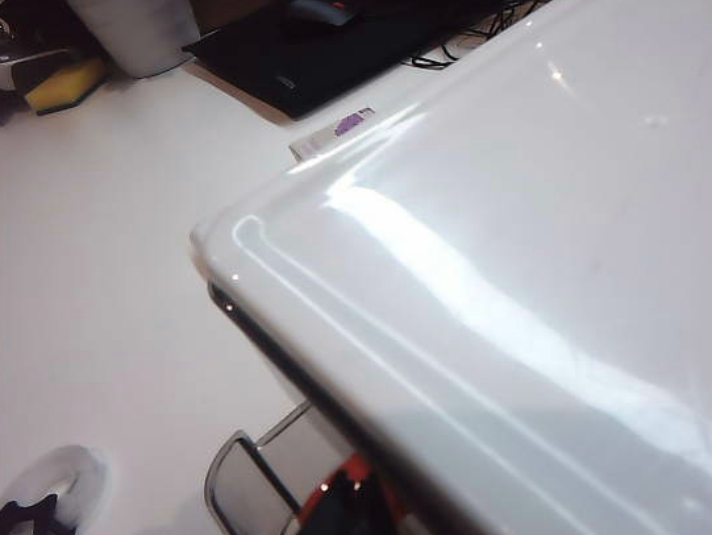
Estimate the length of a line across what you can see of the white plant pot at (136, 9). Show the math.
Actual size ≈ 13.5 cm
Edge pixels: (96, 36), (188, 0)
Size in the image = √((188 - 96)² + (36 - 0)²) = 99 px
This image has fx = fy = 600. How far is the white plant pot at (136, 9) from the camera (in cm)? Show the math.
Depth = focal length × actual size / size in the image = 600 × 13.5 / 99 = 81.8 cm
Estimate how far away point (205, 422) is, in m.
0.32
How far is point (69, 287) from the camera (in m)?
0.47
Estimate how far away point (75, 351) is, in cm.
40.0
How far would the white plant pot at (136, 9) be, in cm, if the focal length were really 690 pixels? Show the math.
Depth = focal length × actual size / size in the image = 690 × 13.5 / 99 = 94.1 cm
